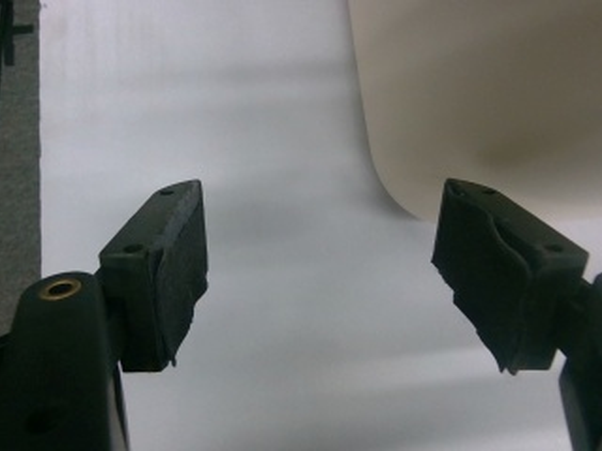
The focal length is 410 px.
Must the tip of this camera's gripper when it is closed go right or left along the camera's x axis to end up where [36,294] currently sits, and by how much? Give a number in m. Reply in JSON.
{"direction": "left", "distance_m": 0.049}

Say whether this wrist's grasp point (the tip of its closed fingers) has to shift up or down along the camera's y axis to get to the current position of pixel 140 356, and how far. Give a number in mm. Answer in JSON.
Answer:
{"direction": "down", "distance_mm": 30}

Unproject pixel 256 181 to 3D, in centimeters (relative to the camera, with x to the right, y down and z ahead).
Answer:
(-1.8, -1.8, 16.8)

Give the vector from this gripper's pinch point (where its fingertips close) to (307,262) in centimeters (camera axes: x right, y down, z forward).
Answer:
(0.0, 1.9, 5.8)

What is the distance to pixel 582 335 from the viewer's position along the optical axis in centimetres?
7.2

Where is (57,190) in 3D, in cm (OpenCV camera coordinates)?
(-9.7, -1.4, 16.0)

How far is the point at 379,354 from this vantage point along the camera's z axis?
164mm

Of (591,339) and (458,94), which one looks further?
(458,94)

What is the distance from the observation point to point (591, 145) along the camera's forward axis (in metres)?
0.17

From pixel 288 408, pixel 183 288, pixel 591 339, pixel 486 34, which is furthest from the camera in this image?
pixel 486 34

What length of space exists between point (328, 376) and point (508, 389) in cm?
7.4

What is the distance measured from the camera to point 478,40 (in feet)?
0.58

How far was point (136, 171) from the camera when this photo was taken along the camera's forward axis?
0.16m

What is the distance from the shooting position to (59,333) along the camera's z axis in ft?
0.20

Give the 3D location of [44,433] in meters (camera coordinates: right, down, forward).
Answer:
(-0.030, 0.025, 0.047)

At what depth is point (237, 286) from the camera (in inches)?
6.38

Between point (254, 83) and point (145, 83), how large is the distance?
1.79 inches

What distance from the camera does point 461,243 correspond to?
0.10 meters

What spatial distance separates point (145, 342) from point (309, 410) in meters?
0.10

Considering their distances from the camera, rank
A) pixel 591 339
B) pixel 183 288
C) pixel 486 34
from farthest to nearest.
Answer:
pixel 486 34 → pixel 183 288 → pixel 591 339

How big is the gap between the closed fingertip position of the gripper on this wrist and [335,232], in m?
0.06

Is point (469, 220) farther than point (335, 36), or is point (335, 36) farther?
point (335, 36)

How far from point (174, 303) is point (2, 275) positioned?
903 millimetres

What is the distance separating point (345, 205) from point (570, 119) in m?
0.10

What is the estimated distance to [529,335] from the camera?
0.260 feet

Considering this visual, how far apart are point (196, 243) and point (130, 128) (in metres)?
0.09
